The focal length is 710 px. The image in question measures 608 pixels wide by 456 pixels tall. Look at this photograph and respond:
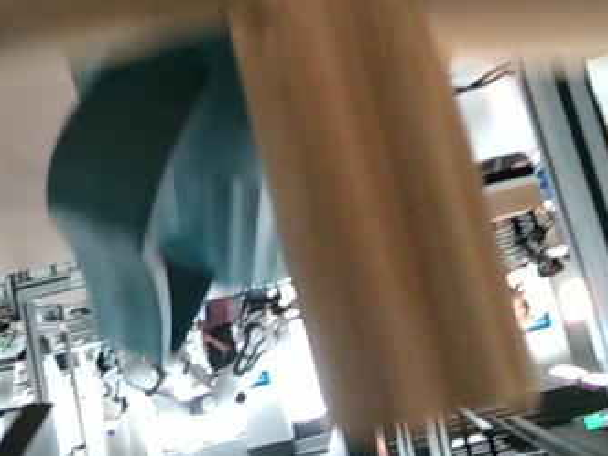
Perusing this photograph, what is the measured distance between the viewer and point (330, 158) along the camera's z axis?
0.080 meters

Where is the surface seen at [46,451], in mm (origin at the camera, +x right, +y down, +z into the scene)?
(-53, 46, 143)

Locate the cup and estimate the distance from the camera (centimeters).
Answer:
(151, 209), 12.7 centimeters

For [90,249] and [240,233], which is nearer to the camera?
[90,249]

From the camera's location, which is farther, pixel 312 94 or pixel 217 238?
pixel 217 238

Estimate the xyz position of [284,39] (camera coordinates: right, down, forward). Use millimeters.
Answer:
(-2, -22, 82)

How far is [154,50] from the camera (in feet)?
0.411

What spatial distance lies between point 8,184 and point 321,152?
1.000m

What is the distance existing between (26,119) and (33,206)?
1.386 ft

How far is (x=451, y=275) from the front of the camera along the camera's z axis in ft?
0.258

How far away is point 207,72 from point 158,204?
0.084 ft

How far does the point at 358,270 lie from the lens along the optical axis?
79 millimetres

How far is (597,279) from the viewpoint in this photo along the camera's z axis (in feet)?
1.841

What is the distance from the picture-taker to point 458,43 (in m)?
0.086

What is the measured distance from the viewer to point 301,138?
0.267 ft

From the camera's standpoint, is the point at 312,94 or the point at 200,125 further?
the point at 200,125

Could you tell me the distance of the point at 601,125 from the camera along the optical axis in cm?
57.2

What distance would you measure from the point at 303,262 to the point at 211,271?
0.088m
